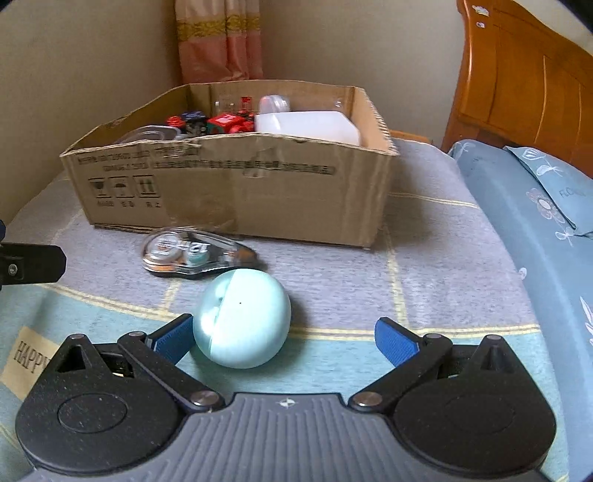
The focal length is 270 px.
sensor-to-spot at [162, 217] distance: 19.4 cm
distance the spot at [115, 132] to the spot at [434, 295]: 31.6 cm
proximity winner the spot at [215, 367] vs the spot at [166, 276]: The spot at [215, 367]
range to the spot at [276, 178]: 16.2 cm
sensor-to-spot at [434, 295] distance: 17.1 cm
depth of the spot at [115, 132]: 21.9 cm
